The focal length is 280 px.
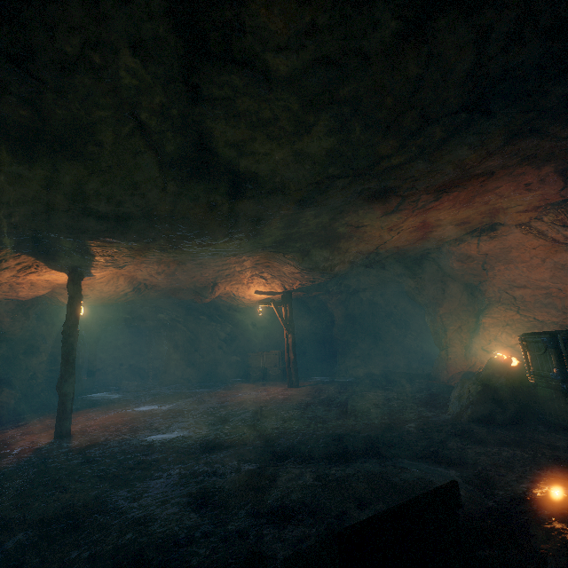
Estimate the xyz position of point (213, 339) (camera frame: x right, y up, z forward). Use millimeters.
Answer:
(-5252, -4129, 21141)

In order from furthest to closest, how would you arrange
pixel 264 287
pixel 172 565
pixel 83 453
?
pixel 264 287
pixel 83 453
pixel 172 565

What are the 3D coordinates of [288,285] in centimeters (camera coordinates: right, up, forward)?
(23, -6, 1332)

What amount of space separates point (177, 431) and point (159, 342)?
53.4 feet

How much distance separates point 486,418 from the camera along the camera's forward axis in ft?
20.0

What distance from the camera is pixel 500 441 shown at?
16.5 ft

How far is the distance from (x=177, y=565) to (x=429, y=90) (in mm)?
5733

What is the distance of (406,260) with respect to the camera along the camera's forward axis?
12.1 metres

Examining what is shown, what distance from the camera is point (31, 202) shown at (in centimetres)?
458

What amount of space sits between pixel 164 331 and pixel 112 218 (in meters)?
16.6

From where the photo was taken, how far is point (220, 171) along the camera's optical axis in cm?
477

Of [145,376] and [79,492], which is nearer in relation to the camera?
[79,492]

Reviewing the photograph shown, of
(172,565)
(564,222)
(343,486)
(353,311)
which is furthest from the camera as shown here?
(353,311)

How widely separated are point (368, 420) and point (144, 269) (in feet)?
30.9

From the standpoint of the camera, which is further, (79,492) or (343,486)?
(79,492)

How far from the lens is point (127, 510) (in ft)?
12.1

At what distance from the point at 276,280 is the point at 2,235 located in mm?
8952

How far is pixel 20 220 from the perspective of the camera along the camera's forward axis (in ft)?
16.8

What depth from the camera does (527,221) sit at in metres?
7.87

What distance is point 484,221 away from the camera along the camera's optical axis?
28.5 ft

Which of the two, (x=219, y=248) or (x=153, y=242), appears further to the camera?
(x=219, y=248)

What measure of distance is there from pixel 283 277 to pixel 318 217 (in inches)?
231

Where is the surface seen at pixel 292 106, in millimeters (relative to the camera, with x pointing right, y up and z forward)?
(108, 2278, 3654)
